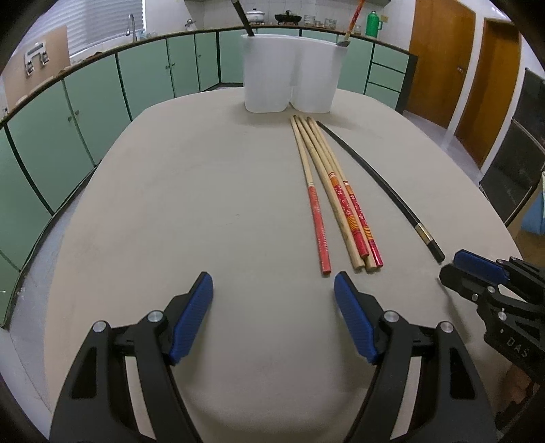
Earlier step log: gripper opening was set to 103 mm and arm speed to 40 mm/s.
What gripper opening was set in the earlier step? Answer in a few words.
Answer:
103 mm
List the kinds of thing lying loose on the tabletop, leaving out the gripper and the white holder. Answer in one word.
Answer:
Sticks
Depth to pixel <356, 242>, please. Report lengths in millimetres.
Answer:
~137 mm
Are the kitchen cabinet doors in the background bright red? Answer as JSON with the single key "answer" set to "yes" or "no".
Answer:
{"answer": "no"}
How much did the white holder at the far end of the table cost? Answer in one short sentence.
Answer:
The photo can't show what the holder cost.
